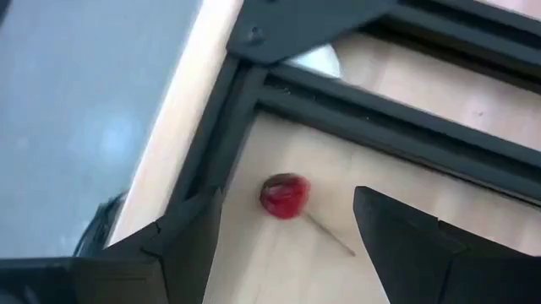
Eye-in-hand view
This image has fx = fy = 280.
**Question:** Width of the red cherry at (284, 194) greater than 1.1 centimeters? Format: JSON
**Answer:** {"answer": true}

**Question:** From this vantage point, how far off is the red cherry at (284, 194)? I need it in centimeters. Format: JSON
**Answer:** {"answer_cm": 12.3}

